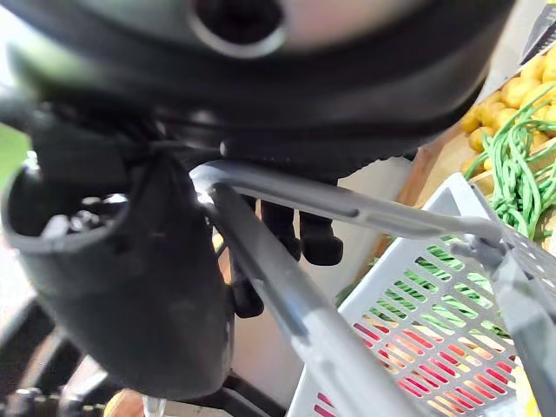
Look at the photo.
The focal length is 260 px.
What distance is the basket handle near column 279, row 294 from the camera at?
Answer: 62 millimeters
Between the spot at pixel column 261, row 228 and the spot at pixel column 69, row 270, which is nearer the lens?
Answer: the spot at pixel column 69, row 270
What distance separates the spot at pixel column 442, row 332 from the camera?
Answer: 263 millimeters
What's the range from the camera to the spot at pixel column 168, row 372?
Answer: 61 millimeters
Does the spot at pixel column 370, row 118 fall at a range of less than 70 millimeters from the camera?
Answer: yes
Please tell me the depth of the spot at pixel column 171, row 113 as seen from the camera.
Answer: 48 millimeters
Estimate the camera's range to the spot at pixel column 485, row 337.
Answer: 227 millimeters
